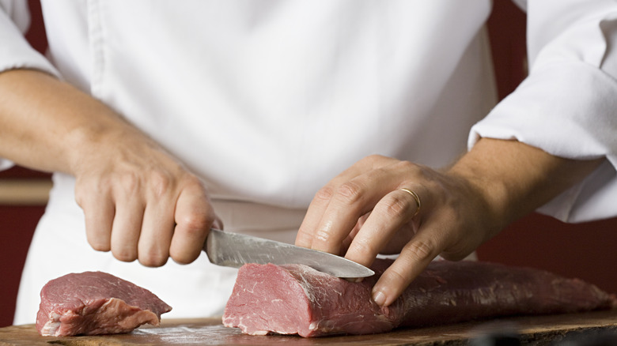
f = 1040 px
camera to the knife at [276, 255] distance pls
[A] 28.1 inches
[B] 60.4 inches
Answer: A
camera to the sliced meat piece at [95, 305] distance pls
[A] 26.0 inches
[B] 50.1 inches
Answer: A
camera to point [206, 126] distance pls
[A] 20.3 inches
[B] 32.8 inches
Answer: B
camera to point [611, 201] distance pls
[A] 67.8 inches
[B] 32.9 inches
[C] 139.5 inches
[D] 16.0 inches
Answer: B
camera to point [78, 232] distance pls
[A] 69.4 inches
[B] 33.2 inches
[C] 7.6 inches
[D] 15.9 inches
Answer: B
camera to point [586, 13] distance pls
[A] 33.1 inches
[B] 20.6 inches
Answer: A
